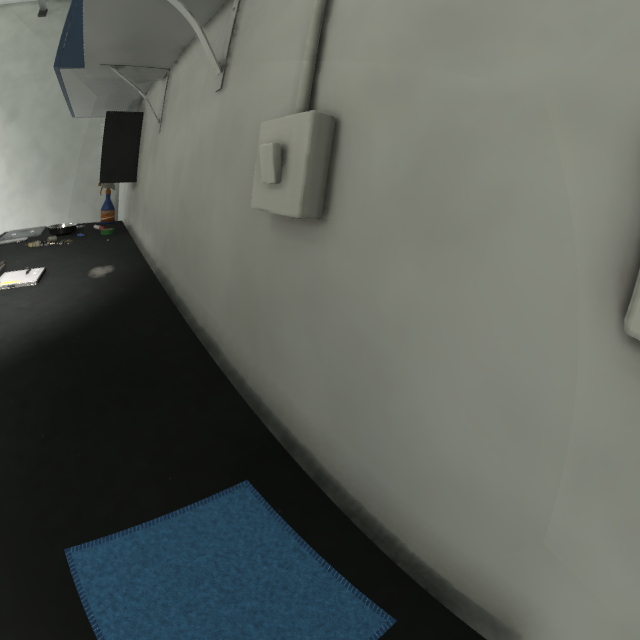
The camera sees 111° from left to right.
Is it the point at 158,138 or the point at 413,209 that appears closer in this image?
the point at 413,209

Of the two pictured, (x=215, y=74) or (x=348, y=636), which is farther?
(x=215, y=74)

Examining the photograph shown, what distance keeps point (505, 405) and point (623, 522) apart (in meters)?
0.092

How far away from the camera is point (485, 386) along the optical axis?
0.493 feet

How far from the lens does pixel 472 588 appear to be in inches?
6.10

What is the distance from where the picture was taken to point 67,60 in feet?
1.808

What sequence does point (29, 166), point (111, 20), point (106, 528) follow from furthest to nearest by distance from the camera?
point (29, 166) > point (111, 20) > point (106, 528)

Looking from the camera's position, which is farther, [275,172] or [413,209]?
[275,172]

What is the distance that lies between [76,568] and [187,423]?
17.9 cm

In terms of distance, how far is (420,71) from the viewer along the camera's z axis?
14.7 centimetres

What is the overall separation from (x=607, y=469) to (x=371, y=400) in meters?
0.154

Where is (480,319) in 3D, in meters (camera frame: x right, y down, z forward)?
(0.079, 0.000, 0.149)

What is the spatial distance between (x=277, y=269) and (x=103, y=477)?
0.240 m

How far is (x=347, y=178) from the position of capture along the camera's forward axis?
209 millimetres

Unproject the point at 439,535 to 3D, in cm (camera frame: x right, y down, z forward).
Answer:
(8.0, 14.4, 17.8)

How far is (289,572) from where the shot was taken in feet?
0.567

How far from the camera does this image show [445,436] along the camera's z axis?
172 mm

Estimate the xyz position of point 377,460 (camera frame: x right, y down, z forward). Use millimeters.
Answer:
(41, 101, 220)

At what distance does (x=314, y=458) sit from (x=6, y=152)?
2948 millimetres

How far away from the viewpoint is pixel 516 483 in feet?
0.447

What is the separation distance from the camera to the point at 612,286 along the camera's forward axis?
0.095 metres

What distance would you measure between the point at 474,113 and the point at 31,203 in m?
2.903

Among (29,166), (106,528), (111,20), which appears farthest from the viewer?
(29,166)
